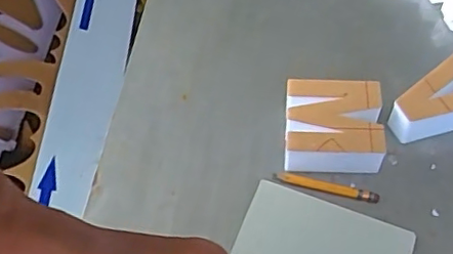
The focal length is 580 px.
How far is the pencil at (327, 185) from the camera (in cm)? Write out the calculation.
Edge pixels: (275, 176), (379, 199)
Actual size across the line of sight ≈ 9.2 cm
Apparent size = √((379 - 275)² + (199 - 176)²) = 107 px
Depth = focal length · actual size / apparent size = 580 · 9.2 / 107 = 49.9 cm
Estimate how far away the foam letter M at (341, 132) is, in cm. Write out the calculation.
Edge pixels: (285, 135), (385, 135)
Actual size across the line of sight ≈ 9.0 cm
Apparent size = 385 - 285 = 100 px
Depth = focal length · actual size / apparent size = 580 · 9.0 / 100 = 52.2 cm
